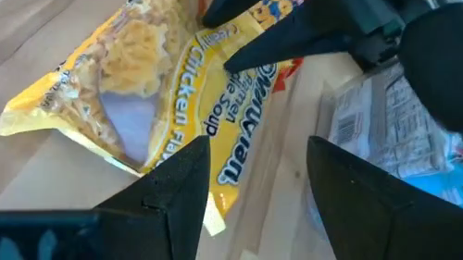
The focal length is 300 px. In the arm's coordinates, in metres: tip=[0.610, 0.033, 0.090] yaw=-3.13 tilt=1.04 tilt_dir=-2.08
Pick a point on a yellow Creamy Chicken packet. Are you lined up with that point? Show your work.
Yellow Creamy Chicken packet: pixel (146, 93)
Spot straight below the gripper: (153, 184)
Gap right in the picture ~ -0.029 m
Gap up in the picture ~ 0.029 m
Picture right, in the arm's axes = (cos(yaw), sin(yaw)) = (cos(-3.13), sin(-3.13)) = (-1.000, -0.012)
Picture up, in the arm's axes = (-sin(yaw), cos(yaw)) = (0.012, -1.000)
Move = gap right * picture right + gap up * picture up = -0.029 * (-1.000, -0.012) + 0.029 * (0.012, -1.000) = (0.029, -0.029) m
New position = tip + move = (0.610, 0.033) + (0.029, -0.029) = (0.639, 0.004) m
Distance to move = sqrt(0.029**2 + (-0.029)**2) = 0.041 m
Lined up (within 0.02 m)? 0.041 >= 0.02, so no
